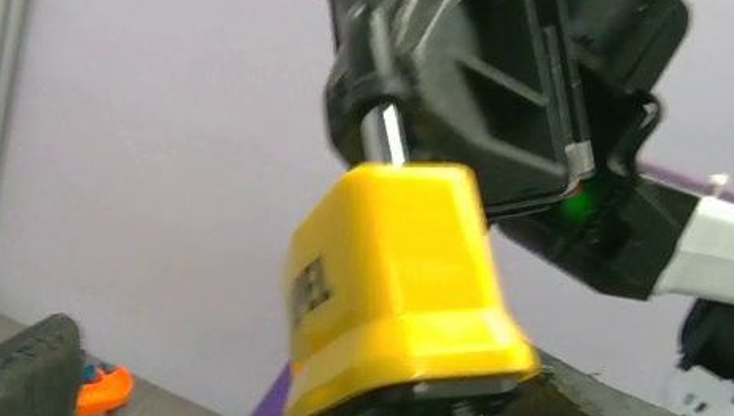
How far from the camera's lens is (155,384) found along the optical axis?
0.840 meters

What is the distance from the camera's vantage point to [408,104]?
5.42 inches

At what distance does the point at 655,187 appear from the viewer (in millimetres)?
332

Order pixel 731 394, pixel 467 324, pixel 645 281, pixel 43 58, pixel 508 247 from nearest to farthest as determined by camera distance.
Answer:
pixel 467 324 → pixel 645 281 → pixel 731 394 → pixel 508 247 → pixel 43 58

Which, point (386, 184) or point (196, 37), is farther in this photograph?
point (196, 37)

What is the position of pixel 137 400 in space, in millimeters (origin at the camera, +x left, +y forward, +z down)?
(278, 794, 233)

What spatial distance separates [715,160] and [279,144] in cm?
46.5

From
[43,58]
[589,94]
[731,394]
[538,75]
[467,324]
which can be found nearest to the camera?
[467,324]

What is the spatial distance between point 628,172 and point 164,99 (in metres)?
0.643

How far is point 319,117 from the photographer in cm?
80.5

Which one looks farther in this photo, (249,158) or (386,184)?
(249,158)

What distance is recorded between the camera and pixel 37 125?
2.847ft

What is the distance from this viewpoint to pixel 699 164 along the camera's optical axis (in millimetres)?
742

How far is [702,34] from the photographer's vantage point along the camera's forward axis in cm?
72.5

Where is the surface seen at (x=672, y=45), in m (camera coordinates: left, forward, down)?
(-0.130, 0.314, -0.069)

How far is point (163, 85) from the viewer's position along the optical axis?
2.726ft

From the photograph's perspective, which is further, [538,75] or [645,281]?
[645,281]

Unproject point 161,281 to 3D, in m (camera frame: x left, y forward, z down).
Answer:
(0.268, 0.869, 0.095)

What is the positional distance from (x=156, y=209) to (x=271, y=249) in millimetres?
159

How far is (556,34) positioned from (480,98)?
5.0cm

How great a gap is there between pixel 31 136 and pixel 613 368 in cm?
77.3

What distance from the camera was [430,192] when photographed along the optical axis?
0.107m
